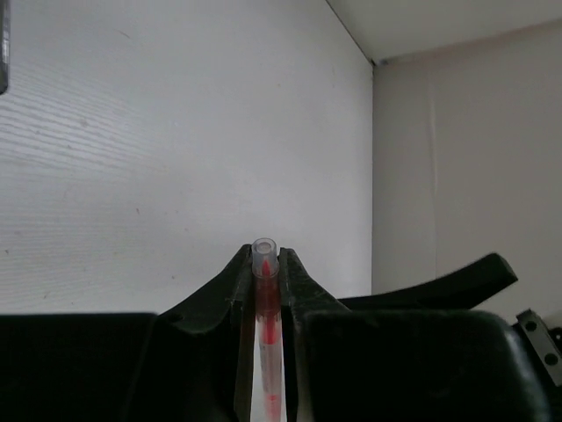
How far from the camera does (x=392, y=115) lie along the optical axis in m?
0.939

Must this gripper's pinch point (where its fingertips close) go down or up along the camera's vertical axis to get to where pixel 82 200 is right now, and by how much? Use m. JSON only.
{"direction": "up", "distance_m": 0.027}

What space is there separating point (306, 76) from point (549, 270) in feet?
2.200

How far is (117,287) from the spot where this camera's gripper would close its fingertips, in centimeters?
18.4

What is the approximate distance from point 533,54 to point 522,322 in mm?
832

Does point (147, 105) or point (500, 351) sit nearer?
point (500, 351)

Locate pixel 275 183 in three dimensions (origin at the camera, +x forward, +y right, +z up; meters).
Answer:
(0.480, -0.011, 0.045)

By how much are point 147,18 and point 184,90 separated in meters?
0.067

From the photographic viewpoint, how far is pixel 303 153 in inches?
21.82

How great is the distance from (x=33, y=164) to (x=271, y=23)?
376 millimetres

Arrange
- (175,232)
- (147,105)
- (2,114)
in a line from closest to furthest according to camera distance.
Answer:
(2,114) → (147,105) → (175,232)

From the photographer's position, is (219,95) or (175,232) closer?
(175,232)

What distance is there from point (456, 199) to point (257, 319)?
0.842m

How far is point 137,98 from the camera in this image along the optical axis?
0.963 ft

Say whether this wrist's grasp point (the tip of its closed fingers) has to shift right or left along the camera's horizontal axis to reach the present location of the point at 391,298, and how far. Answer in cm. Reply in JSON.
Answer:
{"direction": "right", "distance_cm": 7.3}

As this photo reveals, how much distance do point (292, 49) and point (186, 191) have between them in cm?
31.9

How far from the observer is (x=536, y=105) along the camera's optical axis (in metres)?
0.764

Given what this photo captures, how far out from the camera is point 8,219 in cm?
21.3

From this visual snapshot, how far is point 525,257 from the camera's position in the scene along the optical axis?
76.7 cm

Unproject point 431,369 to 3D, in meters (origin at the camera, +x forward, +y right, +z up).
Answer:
(0.031, 0.013, -0.014)

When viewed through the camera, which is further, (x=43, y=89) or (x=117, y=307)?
(x=117, y=307)

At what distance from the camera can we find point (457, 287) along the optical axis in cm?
20.6

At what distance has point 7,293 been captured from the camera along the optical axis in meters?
0.212

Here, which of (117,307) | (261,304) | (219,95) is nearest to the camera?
(261,304)

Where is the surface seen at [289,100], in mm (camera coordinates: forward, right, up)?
(517, 9, 173)

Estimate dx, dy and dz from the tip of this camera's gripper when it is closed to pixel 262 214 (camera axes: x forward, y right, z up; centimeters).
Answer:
(30.3, -2.2, 1.8)

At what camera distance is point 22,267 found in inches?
8.62
